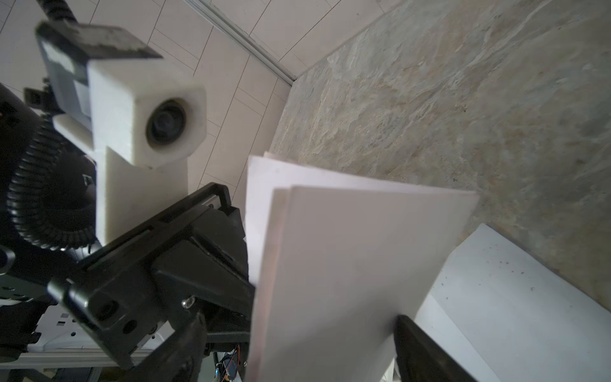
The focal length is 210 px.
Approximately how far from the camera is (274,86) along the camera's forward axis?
82.9 cm

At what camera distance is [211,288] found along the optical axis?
0.332 ft

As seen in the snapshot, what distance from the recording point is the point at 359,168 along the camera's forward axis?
38.4 cm

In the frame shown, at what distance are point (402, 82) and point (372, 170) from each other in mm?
155

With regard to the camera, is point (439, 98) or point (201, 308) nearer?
point (201, 308)

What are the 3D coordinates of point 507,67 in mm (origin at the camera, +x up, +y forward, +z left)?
(150, 249, -247)

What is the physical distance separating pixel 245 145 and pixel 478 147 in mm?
697

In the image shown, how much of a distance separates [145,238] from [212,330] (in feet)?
0.195

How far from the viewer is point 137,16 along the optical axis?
608 millimetres

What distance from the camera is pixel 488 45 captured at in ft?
0.902

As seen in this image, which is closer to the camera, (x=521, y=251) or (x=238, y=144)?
(x=521, y=251)

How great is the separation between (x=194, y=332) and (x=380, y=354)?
8.1 centimetres

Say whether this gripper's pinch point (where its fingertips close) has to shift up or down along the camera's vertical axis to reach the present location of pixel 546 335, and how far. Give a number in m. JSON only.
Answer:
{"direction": "down", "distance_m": 0.042}

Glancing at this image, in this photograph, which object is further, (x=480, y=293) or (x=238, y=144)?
(x=238, y=144)

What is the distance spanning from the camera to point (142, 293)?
0.105 m

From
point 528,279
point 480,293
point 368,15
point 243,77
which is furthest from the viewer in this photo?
point 243,77

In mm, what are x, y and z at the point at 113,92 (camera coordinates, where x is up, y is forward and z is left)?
(34, 68, 57)

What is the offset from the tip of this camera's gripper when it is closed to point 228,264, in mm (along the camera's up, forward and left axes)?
(22, 17, 33)

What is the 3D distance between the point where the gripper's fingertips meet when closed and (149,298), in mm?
76

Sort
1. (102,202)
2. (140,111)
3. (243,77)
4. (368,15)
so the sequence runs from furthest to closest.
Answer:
(243,77) → (368,15) → (102,202) → (140,111)

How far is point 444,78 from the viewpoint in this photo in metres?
0.308

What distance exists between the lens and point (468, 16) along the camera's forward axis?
310 millimetres

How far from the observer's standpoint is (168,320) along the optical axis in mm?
129

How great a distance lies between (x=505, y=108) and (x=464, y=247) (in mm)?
153

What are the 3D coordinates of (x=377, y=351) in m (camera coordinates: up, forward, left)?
(-0.060, 0.094, -0.037)

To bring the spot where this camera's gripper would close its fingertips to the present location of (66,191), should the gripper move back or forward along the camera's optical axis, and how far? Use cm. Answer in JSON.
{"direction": "forward", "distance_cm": 3.4}

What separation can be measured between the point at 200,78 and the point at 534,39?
77.0 cm
